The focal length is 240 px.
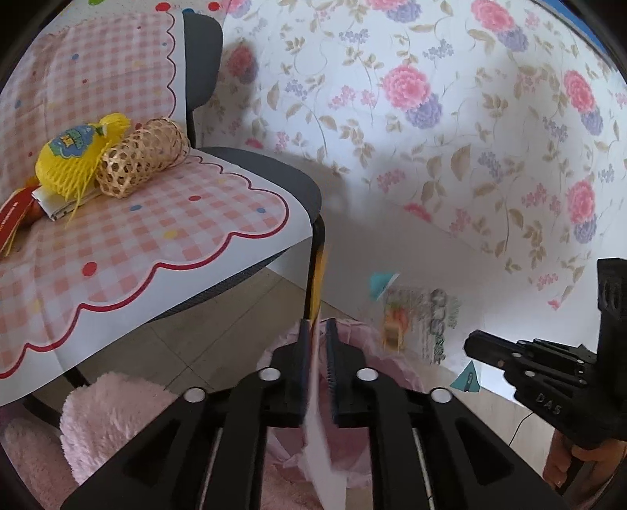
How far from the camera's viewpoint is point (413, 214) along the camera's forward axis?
1.709 ft

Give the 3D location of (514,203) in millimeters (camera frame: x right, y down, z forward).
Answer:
(436, -141, 383)

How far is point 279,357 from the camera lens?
0.289 ft

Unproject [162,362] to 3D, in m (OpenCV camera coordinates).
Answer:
(-0.393, 0.244, 0.497)

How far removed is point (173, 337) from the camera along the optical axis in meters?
0.56

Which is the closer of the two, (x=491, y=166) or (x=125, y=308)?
(x=125, y=308)

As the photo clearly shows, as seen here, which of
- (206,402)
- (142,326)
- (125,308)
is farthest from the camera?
(142,326)

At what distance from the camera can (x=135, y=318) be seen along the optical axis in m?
0.14

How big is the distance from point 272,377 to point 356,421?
0.102 feet

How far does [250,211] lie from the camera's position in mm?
242

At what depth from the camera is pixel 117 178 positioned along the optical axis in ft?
0.63

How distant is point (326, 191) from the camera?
0.60m

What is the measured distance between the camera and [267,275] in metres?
0.84

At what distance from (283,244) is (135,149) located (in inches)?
8.64

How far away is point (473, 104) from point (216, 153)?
52.2 cm

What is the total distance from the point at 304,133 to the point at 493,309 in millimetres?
680

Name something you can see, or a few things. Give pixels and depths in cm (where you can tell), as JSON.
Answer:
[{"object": "yellow foam-netted fruit", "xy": [75, 161]}, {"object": "pink fluffy rug", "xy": [106, 416]}, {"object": "woven bamboo tube", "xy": [141, 157], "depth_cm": 21.2}, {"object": "printed wrapper", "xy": [419, 322]}, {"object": "liner", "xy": [392, 369]}, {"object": "grey chair", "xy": [306, 184], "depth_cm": 33.0}]

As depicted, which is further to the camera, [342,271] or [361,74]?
[342,271]
